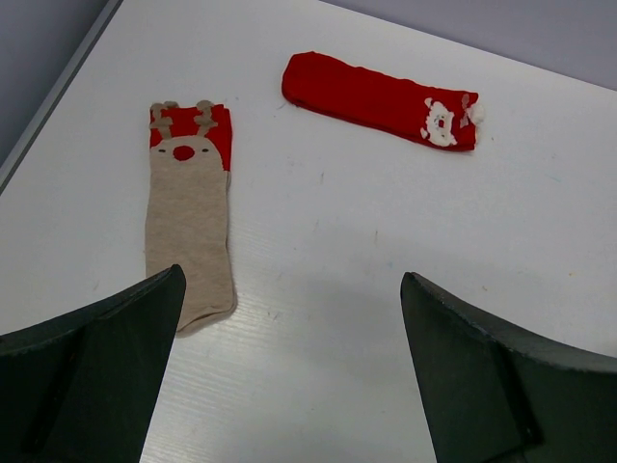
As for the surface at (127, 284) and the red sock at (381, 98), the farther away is the red sock at (381, 98).
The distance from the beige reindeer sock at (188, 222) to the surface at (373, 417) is 25.0 cm.
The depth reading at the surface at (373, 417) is 33.8 cm.
